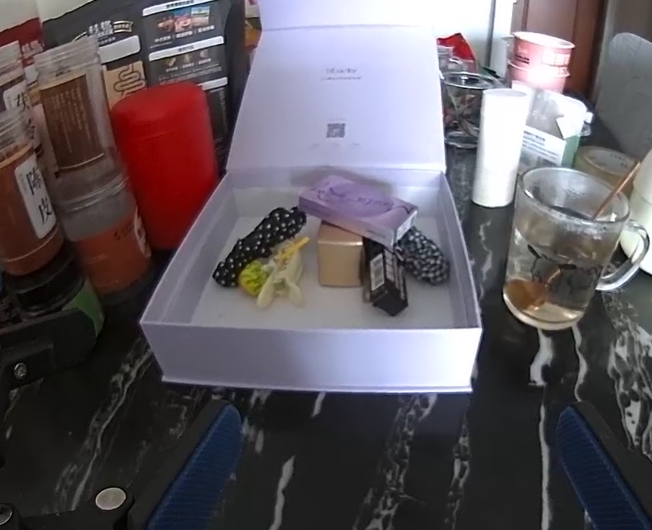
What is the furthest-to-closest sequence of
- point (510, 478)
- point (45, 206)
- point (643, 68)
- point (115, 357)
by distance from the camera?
1. point (643, 68)
2. point (115, 357)
3. point (45, 206)
4. point (510, 478)

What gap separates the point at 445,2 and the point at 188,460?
1118 millimetres

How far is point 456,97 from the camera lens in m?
0.599

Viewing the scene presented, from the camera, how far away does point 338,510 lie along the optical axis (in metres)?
0.224

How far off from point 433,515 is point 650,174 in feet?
1.140

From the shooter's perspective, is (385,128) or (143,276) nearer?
(143,276)

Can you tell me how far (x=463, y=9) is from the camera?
921mm

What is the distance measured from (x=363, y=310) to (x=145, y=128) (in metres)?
0.249

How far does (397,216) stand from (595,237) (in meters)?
0.155

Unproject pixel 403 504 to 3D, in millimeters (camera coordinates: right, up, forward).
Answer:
(40, -135, 223)

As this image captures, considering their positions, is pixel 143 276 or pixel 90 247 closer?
pixel 90 247

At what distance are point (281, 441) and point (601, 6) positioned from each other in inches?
160.31

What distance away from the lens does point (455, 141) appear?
621 mm

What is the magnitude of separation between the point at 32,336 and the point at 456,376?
0.243 meters

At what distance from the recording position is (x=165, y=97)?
37.9 cm

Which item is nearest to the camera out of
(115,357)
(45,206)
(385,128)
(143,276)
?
(45,206)

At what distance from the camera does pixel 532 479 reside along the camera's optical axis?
222 mm

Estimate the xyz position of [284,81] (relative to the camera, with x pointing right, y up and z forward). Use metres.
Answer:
(-0.054, 0.210, 0.481)

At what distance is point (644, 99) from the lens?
628 millimetres

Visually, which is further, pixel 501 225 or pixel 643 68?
pixel 643 68

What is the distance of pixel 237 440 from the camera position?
11.4 cm

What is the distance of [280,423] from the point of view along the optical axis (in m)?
0.276

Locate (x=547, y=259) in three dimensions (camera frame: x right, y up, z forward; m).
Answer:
(0.150, 0.004, 0.276)
